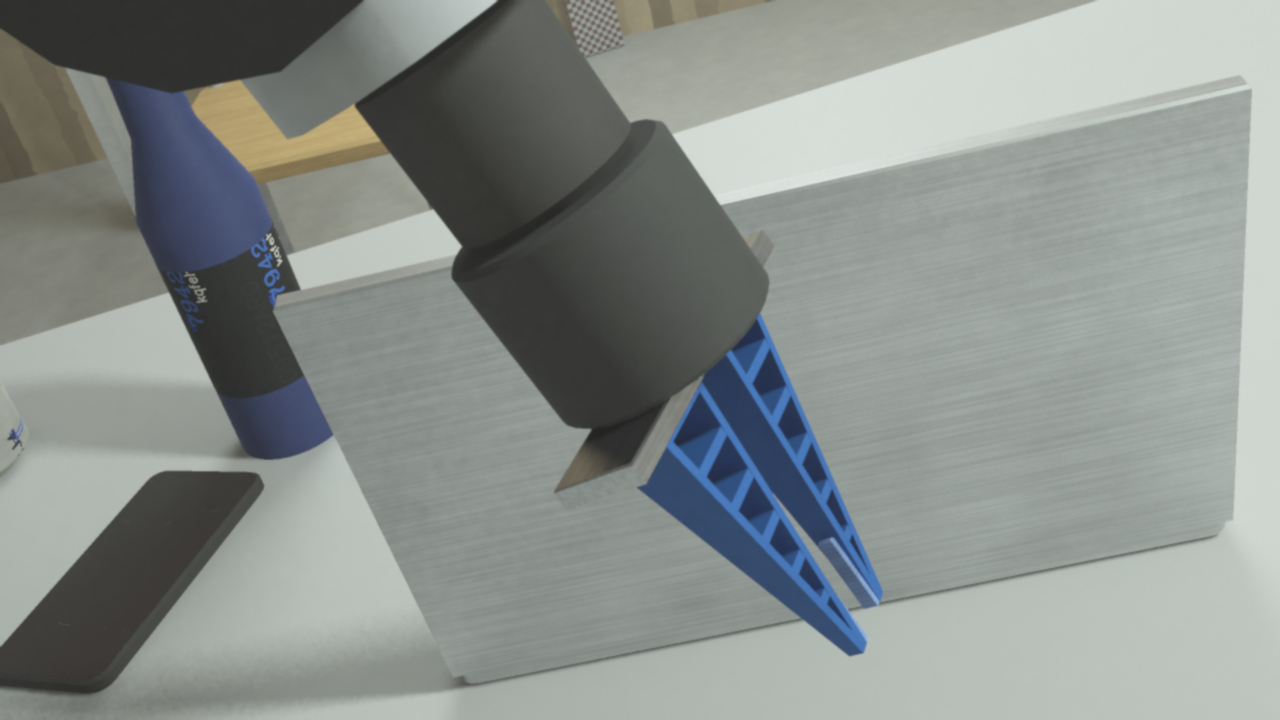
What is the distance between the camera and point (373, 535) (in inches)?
26.84

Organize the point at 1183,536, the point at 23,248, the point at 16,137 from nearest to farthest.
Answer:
the point at 1183,536 → the point at 23,248 → the point at 16,137

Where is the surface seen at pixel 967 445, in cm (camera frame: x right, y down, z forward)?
(11.6, 3.0, 51.5)

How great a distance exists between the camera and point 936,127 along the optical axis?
35.41 inches

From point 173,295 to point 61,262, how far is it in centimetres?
264.4

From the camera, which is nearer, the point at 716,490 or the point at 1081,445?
the point at 716,490

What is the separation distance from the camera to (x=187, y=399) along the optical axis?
83.3cm

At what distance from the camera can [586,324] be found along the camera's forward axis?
1.036 ft

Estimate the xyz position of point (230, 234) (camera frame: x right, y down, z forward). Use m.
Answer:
(-0.195, -0.060, 0.693)

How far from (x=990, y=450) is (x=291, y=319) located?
0.806 ft

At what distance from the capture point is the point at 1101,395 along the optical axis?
0.504 m

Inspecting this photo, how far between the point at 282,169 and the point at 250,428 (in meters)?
1.387

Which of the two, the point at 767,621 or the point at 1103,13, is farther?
the point at 1103,13

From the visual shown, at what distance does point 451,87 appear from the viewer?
0.989 ft

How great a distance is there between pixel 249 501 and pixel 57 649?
11.4 cm

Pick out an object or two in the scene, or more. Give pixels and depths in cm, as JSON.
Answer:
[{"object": "phone", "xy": [126, 581], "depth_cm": 68.3}]

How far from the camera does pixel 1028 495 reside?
1.746 feet

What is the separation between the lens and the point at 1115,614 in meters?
0.534
